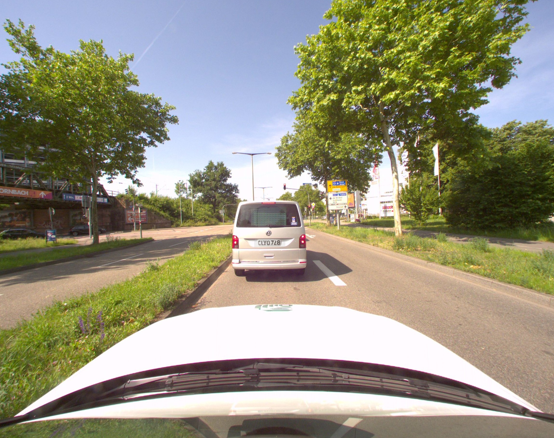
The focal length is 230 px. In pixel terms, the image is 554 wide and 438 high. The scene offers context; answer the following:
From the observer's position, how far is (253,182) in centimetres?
3178

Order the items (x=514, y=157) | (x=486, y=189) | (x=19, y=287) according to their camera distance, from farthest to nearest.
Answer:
(x=486, y=189), (x=514, y=157), (x=19, y=287)

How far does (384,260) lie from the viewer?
8.27 m

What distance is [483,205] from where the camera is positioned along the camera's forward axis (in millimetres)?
14212

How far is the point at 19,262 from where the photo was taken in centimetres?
939

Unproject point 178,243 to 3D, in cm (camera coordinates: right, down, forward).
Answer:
(-716, 171, 1664)

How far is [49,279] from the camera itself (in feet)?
22.0

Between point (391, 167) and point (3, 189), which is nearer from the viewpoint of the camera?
point (391, 167)

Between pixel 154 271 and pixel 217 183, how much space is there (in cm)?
7454

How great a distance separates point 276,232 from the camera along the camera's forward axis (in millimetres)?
5651

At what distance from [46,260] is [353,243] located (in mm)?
14529

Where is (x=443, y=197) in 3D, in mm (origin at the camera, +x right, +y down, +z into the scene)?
(15373, -1975, 22163)

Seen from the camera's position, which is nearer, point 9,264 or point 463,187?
point 9,264

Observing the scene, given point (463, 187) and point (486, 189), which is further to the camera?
point (463, 187)

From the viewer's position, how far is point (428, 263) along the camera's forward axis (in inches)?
276

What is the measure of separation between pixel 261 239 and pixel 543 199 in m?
16.7

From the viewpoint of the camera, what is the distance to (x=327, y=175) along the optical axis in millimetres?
27119

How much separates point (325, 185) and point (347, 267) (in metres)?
20.9

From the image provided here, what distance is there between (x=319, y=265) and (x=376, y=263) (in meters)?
1.89

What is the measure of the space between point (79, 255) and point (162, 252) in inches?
161

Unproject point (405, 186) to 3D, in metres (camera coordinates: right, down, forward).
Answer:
(13.02, -3.27, 24.27)

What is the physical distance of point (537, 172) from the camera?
13.1 meters

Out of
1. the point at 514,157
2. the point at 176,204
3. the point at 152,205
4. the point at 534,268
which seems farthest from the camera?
the point at 176,204
